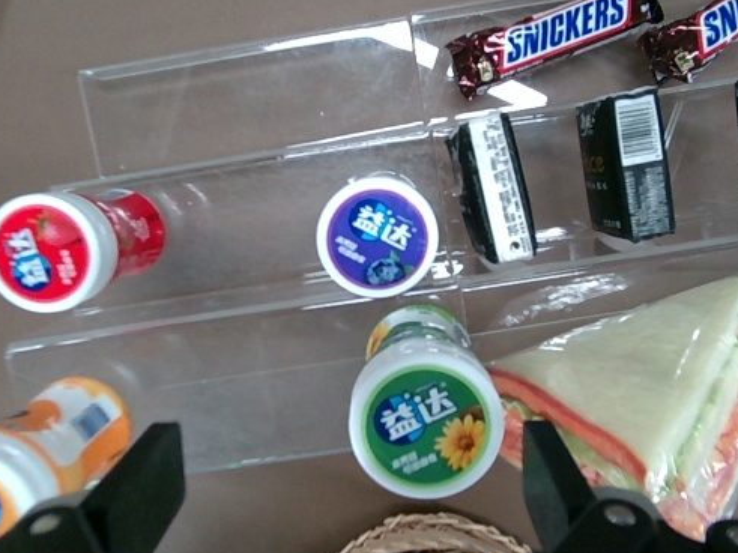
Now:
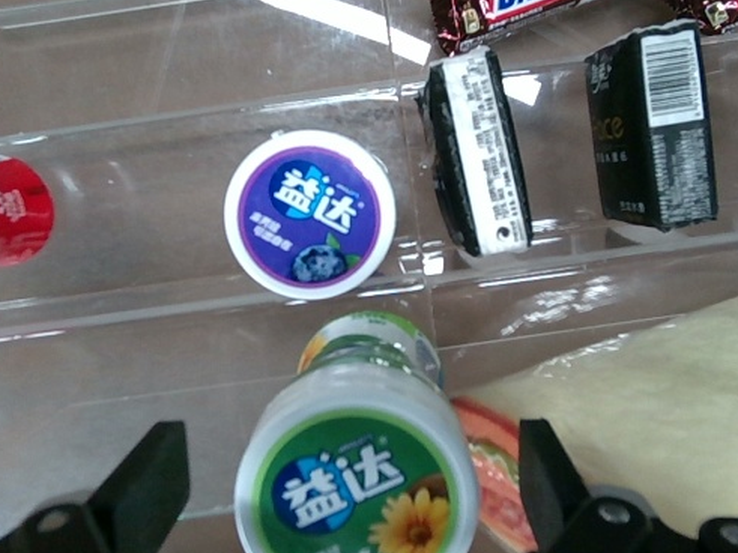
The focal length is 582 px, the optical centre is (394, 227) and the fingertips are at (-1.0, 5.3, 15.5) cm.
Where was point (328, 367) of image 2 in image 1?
[398, 342]
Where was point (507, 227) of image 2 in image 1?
[517, 242]
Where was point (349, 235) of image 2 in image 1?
[406, 251]
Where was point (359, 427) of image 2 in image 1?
[427, 376]
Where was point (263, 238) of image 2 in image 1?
[345, 254]
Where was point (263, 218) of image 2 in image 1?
[345, 240]
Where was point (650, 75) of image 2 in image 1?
[622, 128]
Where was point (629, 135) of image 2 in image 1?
[608, 171]
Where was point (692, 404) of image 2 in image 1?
[645, 361]
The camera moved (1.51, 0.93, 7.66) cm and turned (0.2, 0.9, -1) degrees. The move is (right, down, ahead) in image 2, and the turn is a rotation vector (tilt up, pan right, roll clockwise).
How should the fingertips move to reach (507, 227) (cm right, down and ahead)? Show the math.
Match in image 1: (517, 242)
Lens distortion: small
Without the rotation = (517, 242) rotated by (-0.2, -0.9, 1) degrees = (507, 246)
Disparity in y = 246 - 227 = 19 px
Pixels from centre = 246 - 227 = 19 px
Depth = (focal length * move down - pixels from centre * move ahead) / disparity = (582 * 0.93 - 19 * 7.66) / 19 = (541.26 - 145.54) / 19 = 395.72 / 19 = 20.8 cm
Right of the camera = (x - centre x) * depth / focal length = (507 - 394) * 20.8 / 582 = 4.0 cm
Down from the camera = (y - centre y) * depth / focal length = (227 - 227) * 20.8 / 582 = 0.0 cm
From the fingertips = (right, down, depth) - fingertips = (4.0, 0.0, 20.8) - (-1.0, 5.3, 15.5) = (5.0, -5.3, 5.3) cm
Is that point where the fingertips would close? no
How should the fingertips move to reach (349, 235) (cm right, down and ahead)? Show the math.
Match in image 1: (406, 251)
Lens distortion: small
Without the rotation = (406, 251) rotated by (-0.2, -0.9, 1) degrees = (396, 253)
Disparity in x = 396 - 349 = 47 px
Pixels from centre = 396 - 394 = 2 px
Depth = (focal length * move right - pixels from centre * move ahead) / disparity = (582 * 1.51 - 2 * 7.66) / 47 = (878.82 - 15.32) / 47 = 863.5 / 47 = 18.4 cm
Right of the camera = (x - centre x) * depth / focal length = (349 - 394) * 18.4 / 582 = -1.4 cm
Down from the camera = (y - centre y) * depth / focal length = (235 - 227) * 18.4 / 582 = 0.3 cm
From the fingertips = (right, down, depth) - fingertips = (-1.4, 0.3, 18.4) - (-1.0, 5.3, 15.5) = (-0.4, -5.0, 2.9) cm
Is that point where the fingertips would close? no
